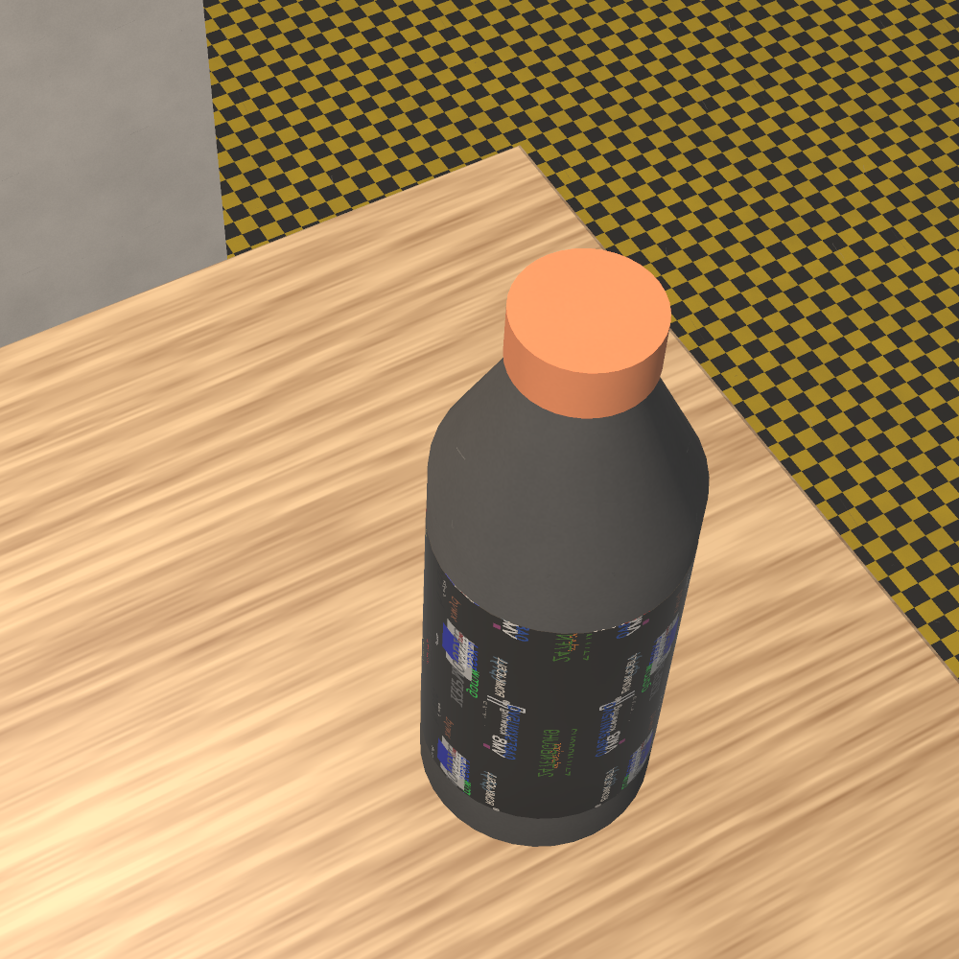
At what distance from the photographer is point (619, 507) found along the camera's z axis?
14.83 inches

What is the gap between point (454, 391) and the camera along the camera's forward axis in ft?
1.82

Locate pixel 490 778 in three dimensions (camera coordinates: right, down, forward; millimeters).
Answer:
(3, 68, 452)

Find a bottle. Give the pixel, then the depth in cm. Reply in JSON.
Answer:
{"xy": [558, 557], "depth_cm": 38.0}

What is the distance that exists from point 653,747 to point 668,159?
45.19 inches

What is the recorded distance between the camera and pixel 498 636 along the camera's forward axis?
40.3 centimetres

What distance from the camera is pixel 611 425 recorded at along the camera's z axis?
0.37m

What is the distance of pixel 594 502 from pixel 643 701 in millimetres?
76

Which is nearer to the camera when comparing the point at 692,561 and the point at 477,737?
the point at 692,561

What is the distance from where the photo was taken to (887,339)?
4.872 ft

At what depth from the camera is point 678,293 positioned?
59.20 inches

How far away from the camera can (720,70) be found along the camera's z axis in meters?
1.65

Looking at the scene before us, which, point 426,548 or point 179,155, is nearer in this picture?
point 426,548

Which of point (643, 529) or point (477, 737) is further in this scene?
point (477, 737)

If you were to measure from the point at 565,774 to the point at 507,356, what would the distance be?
0.12 meters

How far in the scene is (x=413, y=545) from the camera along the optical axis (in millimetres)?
524

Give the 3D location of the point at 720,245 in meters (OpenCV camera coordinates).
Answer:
(0.187, -0.181, 1.535)

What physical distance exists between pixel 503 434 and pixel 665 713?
0.478 ft
